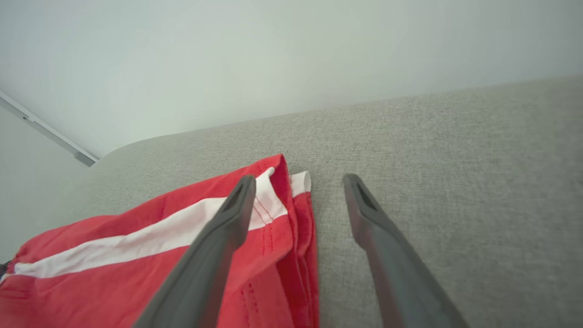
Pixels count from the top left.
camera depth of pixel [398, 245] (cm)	6.9
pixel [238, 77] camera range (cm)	37.9
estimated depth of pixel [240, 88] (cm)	39.7
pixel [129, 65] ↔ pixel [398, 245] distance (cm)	54.5
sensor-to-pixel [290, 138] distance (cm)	18.7
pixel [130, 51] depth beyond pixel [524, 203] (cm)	30.5
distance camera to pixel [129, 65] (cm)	42.7
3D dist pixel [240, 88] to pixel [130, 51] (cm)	21.4
